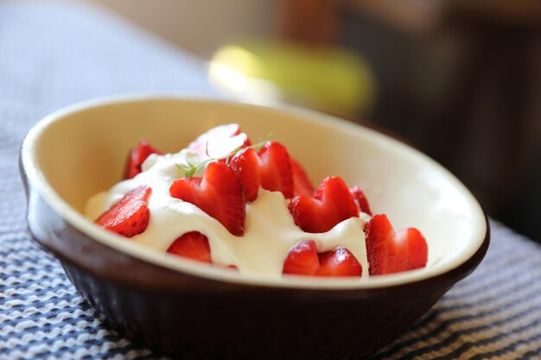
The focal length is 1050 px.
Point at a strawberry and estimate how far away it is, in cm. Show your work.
Pixel: (321, 262)
Edges: (285, 258), (360, 266)
Apparent size = √((360 - 285)² + (266 - 258)²) = 75 px
Physical size ≈ 2.5 cm
Distance = focal length × physical size / apparent size = 1050 × 2.5 / 75 = 35.0 cm
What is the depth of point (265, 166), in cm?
39.6
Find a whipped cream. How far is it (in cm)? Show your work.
Pixel: (222, 243)
Edges: (98, 193), (365, 255)
Apparent size = √((365 - 98)² + (255 - 193)²) = 274 px
Physical size ≈ 9.6 cm
Distance = focal length × physical size / apparent size = 1050 × 9.6 / 274 = 36.8 cm
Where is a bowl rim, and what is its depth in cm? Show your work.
Pixel: (220, 273)
Edges: (20, 162), (486, 249)
Apparent size = √((486 - 20)² + (249 - 162)²) = 474 px
Physical size ≈ 14.7 cm
Distance = focal length × physical size / apparent size = 1050 × 14.7 / 474 = 32.6 cm
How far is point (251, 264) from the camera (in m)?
0.36
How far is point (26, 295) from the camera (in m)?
0.37
